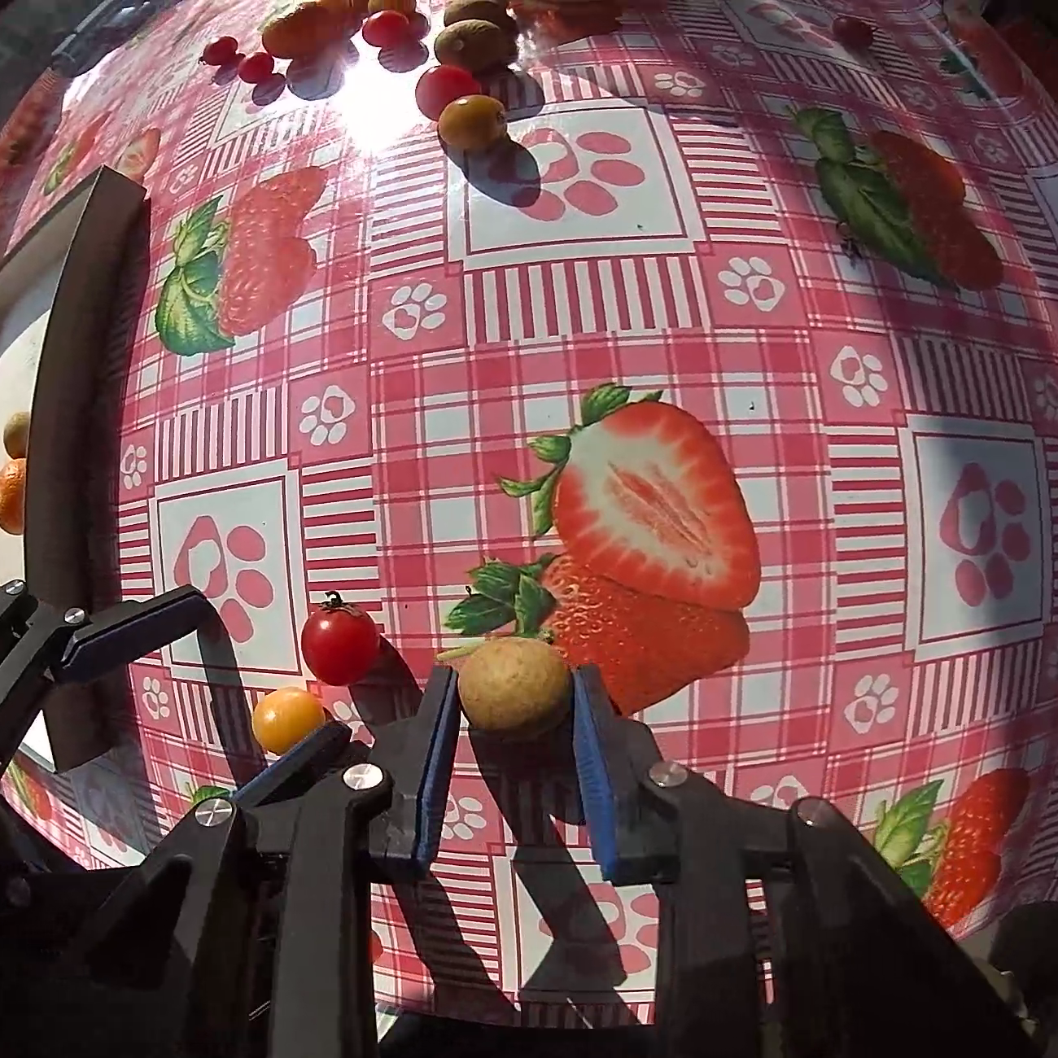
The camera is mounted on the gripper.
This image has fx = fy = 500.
[request] Which side of the photo is the red cherry tomato @ (341, 637) on, right or left?
[A] left
[B] right
[reply] A
[request] If a box is put right beside the brown round fruit @ (513, 684) on its left-hand side in the picture, is it horizontally closer to the red cherry tomato @ (341, 637) than the brown round fruit @ (513, 684) is?
[A] no
[B] yes
[reply] B
